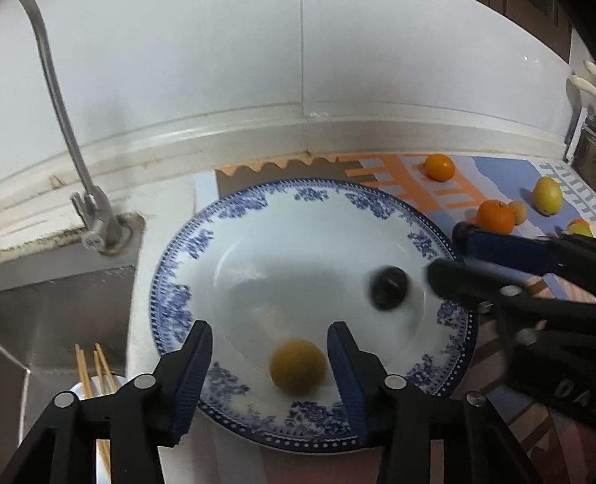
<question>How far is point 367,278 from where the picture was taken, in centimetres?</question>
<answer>Depth: 19.0 centimetres.</answer>
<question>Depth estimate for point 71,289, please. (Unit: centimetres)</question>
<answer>It's about 19.4 centimetres away.</answer>
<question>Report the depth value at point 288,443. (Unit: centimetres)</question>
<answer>About 10.5 centimetres from the camera.</answer>
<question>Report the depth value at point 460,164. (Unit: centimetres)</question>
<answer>I'd say 33.4 centimetres.</answer>
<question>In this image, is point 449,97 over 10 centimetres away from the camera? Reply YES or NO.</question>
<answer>YES.</answer>
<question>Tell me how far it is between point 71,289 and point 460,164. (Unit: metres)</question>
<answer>That's roughly 0.471 metres.</answer>
